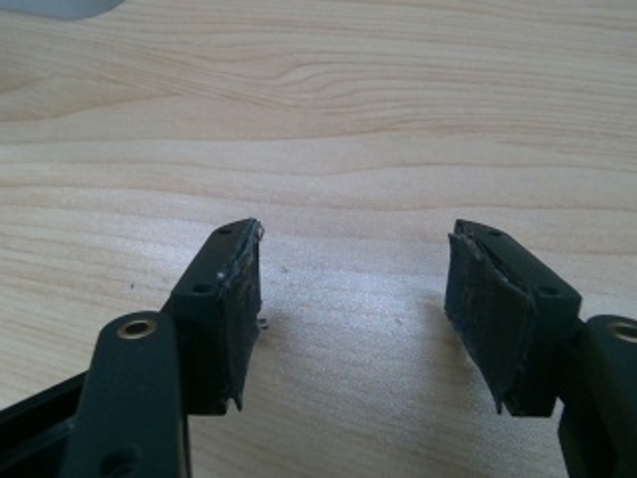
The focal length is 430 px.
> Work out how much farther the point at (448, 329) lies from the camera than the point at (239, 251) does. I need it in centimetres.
2.3 centimeters
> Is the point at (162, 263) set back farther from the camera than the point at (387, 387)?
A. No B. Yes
B
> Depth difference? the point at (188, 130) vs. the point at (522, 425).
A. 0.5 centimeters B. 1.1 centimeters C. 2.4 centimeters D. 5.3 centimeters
D
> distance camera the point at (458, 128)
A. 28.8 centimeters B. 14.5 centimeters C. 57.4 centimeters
B
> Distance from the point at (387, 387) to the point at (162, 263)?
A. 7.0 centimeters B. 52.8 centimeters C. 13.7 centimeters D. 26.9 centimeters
A
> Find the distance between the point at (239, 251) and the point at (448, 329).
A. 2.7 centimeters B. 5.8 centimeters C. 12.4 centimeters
B
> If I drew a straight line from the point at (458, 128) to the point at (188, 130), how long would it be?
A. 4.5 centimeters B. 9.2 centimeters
B
